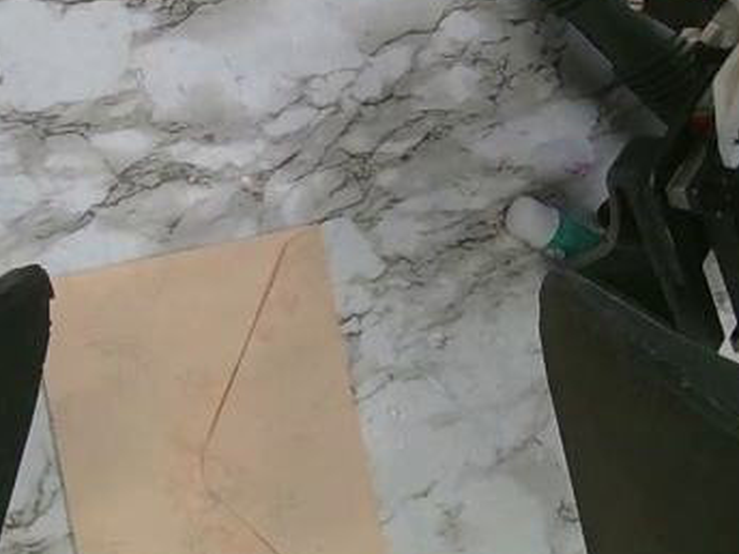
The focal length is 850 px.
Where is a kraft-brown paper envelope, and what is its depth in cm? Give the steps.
Location: (218, 479)
Edges: (68, 497), (362, 442)
Size in the image = sqrt((362 - 68)**2 + (497 - 442)**2) = 299 px
Actual size ~ 11.2 cm
Distance = focal length * actual size / size in the image = 850 * 11.2 / 299 = 31.8 cm
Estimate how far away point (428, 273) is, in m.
0.358
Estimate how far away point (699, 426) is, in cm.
8.5
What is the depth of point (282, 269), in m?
0.331
